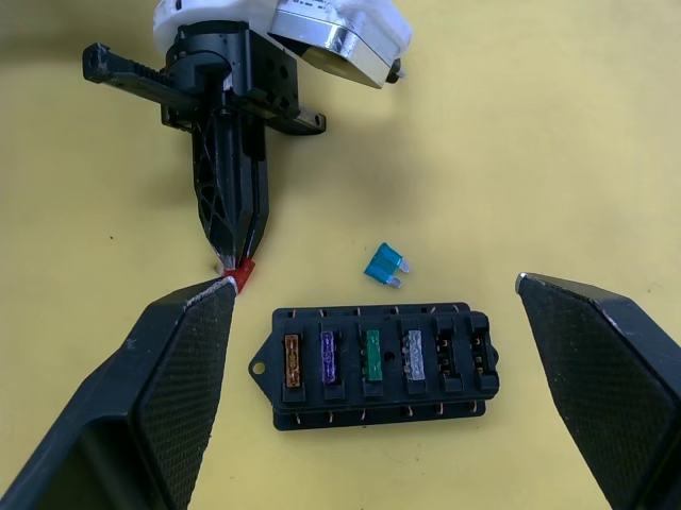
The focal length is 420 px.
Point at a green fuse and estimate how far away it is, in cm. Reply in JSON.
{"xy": [375, 374], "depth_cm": 15.8}
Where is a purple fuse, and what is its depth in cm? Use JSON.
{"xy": [327, 335], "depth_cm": 16.3}
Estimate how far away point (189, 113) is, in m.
0.189
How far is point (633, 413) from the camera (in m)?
0.065
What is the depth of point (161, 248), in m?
0.197
